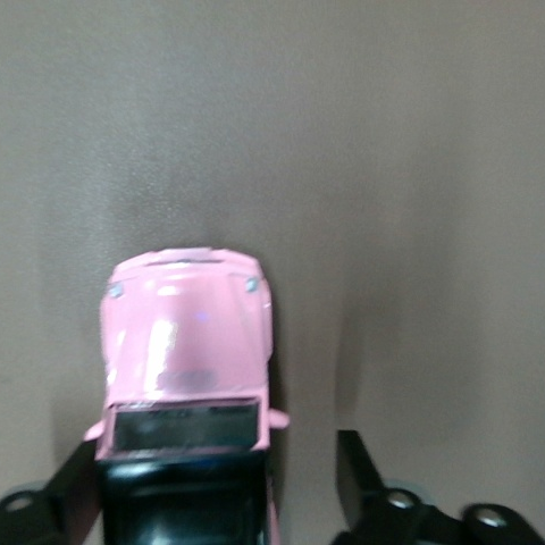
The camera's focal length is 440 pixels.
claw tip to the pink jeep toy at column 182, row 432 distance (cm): 4.5
